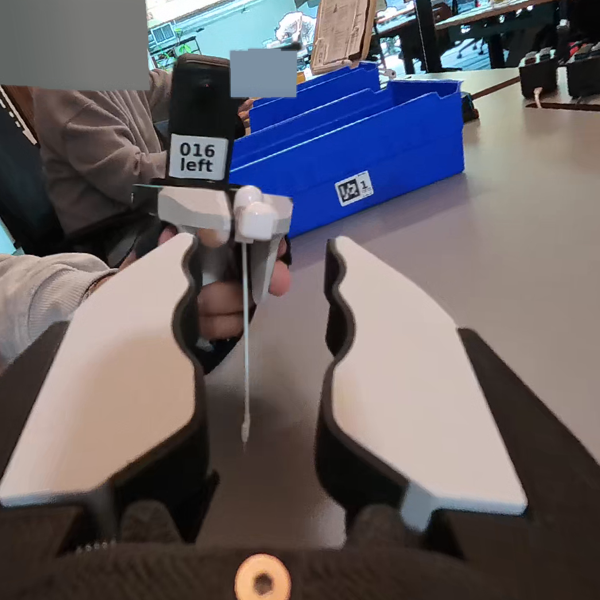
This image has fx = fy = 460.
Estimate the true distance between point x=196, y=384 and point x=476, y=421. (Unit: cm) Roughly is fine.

5

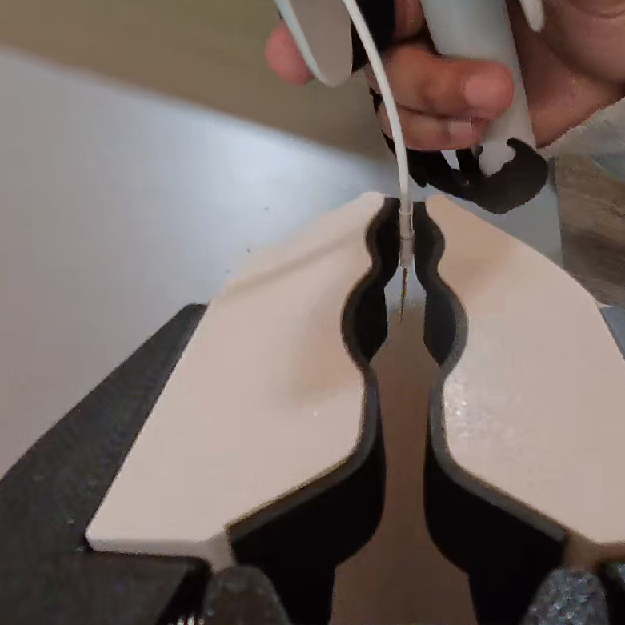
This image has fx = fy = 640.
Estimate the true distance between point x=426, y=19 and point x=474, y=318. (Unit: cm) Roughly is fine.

15

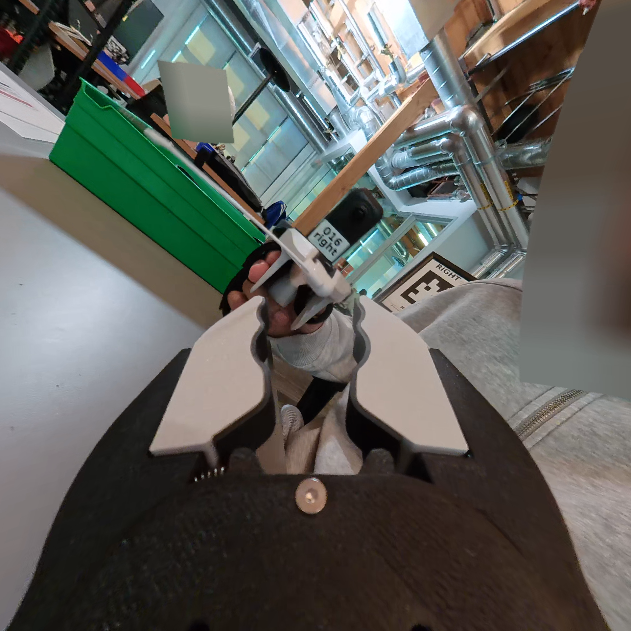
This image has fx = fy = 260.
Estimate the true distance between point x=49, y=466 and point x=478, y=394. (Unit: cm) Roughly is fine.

17

